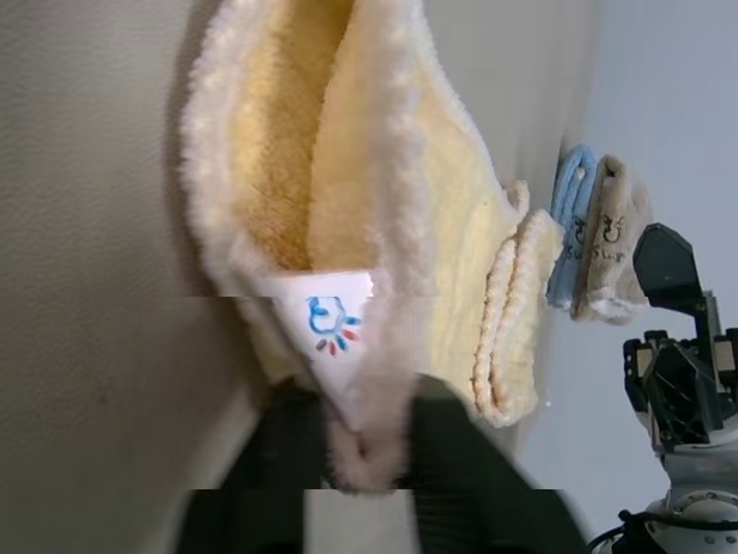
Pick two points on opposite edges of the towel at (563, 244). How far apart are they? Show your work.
Real size ~ 15.1 cm
Edges: (553, 305), (581, 146)
Size in the image = sqrt((581 - 553)**2 + (305 - 146)**2) = 161 px
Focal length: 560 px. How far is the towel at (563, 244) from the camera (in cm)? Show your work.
Distance = focal length * real size / size in the image = 560 * 15.1 / 161 = 52.5 cm
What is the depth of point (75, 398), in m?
0.089
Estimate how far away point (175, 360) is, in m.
0.107
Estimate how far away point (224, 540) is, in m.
0.070
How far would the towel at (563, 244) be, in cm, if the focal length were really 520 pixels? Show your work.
Distance = focal length * real size / size in the image = 520 * 15.1 / 161 = 48.8 cm
